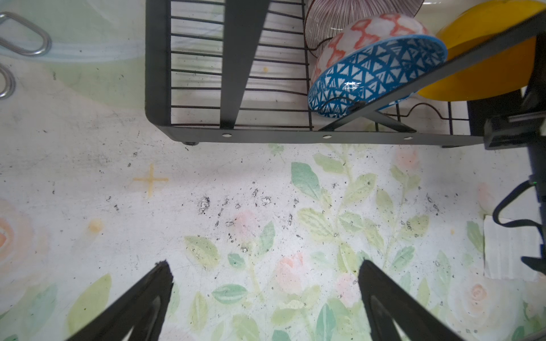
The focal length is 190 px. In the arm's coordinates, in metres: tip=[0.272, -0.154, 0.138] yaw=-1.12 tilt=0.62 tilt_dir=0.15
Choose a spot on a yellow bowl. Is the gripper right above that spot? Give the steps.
Yellow bowl: pixel (493, 13)
Spot straight below the gripper: (241, 227)
Gap right in the image ≈ 0.209 m
Gap up in the image ≈ 0.181 m
Image right, in the arm's axes = (cos(yaw), sin(yaw)) = (cos(-1.12), sin(-1.12)) = (0.436, -0.900)
Image up, in the arm's axes = (-sin(yaw), cos(yaw)) = (0.900, 0.436)
Move = gap right · image right + gap up · image up = 0.209 · (0.436, -0.900) + 0.181 · (0.900, 0.436) = (0.254, -0.109) m
New position = tip + move = (0.272, -0.154) + (0.254, -0.109) = (0.526, -0.263) m
Length of the move = √(0.254² + (-0.109)²) = 0.276 m
Lined up (within 0.02 m)? 0.276 ≥ 0.02, so no
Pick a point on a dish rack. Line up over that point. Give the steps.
Dish rack: pixel (232, 45)
Spot straight below the gripper: (241, 227)
Gap right in the image ≈ -0.019 m
Gap up in the image ≈ 0.088 m
Image right, in the arm's axes = (cos(yaw), sin(yaw)) = (cos(-1.12), sin(-1.12)) = (0.436, -0.900)
Image up, in the arm's axes = (-sin(yaw), cos(yaw)) = (0.900, 0.436)
Move = gap right · image right + gap up · image up = -0.019 · (0.436, -0.900) + 0.088 · (0.900, 0.436) = (0.071, 0.055) m
New position = tip + move = (0.272, -0.154) + (0.071, 0.055) = (0.343, -0.099) m
Length of the move = √(0.071² + 0.055²) = 0.090 m
Lined up already (within 0.02 m)? 0.090 ≥ 0.02, so no
